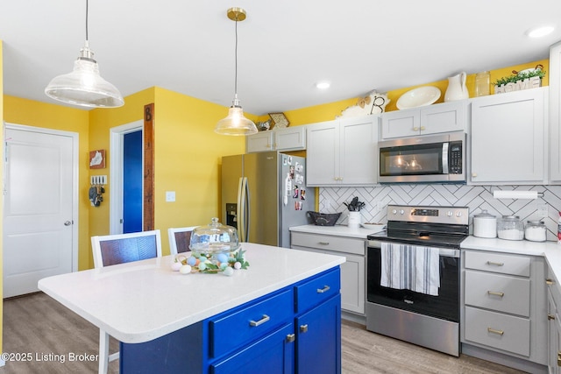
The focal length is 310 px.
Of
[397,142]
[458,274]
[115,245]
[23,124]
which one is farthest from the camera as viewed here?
[23,124]

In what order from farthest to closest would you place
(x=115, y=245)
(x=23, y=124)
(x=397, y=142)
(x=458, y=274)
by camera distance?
1. (x=23, y=124)
2. (x=397, y=142)
3. (x=458, y=274)
4. (x=115, y=245)

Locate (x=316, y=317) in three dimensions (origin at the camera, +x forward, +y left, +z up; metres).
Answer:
(1.67, -0.19, -0.70)

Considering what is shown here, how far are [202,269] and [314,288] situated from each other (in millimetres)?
586

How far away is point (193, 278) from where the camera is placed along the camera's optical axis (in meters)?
1.46

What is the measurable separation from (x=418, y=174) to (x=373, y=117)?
0.75 metres

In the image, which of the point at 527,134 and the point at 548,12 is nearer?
the point at 548,12

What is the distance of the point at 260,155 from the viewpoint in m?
3.44

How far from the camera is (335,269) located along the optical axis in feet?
6.16

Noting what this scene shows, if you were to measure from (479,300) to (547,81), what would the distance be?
1896 millimetres

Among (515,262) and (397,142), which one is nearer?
(515,262)

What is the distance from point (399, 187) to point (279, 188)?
1.27 metres

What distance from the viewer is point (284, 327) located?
1429mm

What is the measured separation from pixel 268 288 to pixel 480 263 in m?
1.87

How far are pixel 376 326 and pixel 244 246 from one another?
1.47 meters

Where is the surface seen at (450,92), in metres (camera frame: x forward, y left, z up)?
(2.82, -1.54, 0.85)

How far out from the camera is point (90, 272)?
5.22 ft

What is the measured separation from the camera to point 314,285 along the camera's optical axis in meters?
1.65

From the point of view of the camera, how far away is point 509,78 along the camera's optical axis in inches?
101

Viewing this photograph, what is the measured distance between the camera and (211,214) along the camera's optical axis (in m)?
3.82

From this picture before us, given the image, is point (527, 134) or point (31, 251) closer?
point (527, 134)

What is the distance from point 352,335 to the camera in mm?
2805

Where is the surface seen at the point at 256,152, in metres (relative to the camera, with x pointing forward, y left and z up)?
(3.79, 0.29, 0.41)
